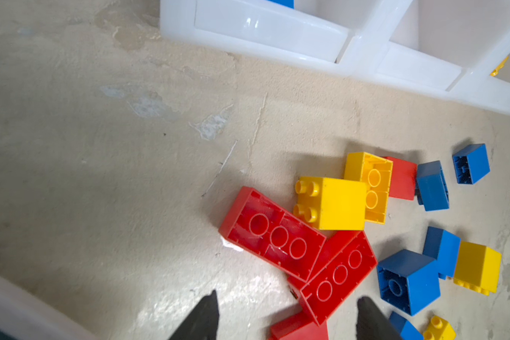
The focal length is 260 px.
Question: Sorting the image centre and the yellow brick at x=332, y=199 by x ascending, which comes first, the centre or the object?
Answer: the centre

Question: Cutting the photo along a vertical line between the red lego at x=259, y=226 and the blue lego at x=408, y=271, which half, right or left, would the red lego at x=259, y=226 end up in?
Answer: left

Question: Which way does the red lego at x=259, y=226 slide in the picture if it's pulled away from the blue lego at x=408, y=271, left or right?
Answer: left

